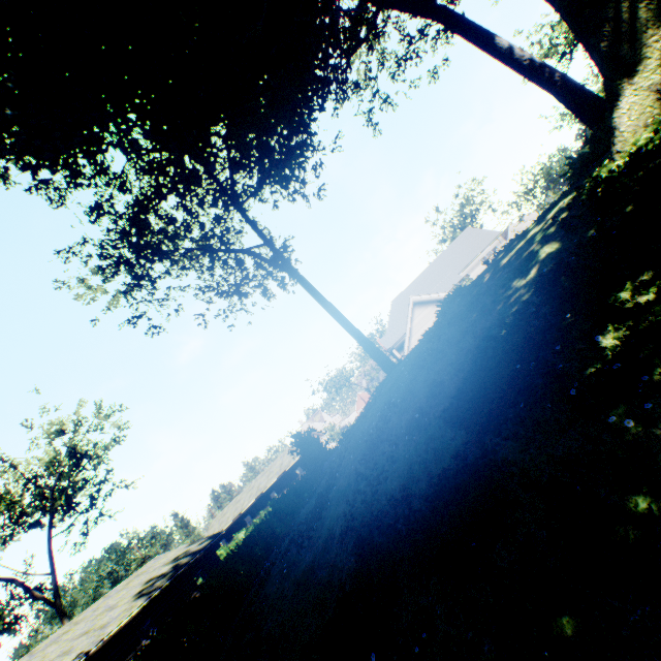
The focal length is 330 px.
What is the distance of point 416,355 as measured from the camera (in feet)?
33.9

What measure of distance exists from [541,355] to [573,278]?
4.91 ft

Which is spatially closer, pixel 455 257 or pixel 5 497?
pixel 5 497

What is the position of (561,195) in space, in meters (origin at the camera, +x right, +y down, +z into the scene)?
(5.72, -3.34, 8.19)

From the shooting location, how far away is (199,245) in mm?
22766

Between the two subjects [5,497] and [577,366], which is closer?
[577,366]

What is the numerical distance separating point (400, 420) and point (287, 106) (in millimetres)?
17379

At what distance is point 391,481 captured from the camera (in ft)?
20.9

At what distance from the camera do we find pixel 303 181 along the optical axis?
21.2 meters

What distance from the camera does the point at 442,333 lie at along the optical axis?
909 cm

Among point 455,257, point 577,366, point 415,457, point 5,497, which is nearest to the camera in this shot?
point 577,366

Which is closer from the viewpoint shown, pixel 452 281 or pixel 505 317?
pixel 505 317

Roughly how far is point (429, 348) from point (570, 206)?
15.0 feet

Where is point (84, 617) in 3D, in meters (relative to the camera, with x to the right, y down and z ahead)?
(-15.06, 17.52, 20.20)

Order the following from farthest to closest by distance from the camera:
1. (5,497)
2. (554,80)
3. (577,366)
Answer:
(5,497), (554,80), (577,366)

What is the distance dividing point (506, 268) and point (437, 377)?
3.05 metres

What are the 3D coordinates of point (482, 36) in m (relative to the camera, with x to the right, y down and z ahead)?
(5.59, -10.79, 12.13)

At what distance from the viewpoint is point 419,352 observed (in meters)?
10.2

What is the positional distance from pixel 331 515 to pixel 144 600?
59.2 ft

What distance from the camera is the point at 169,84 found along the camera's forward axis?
1528 cm

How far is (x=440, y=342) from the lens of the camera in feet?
28.8

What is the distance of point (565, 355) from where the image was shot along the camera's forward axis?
4.32 metres

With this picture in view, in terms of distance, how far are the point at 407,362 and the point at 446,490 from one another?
267 inches
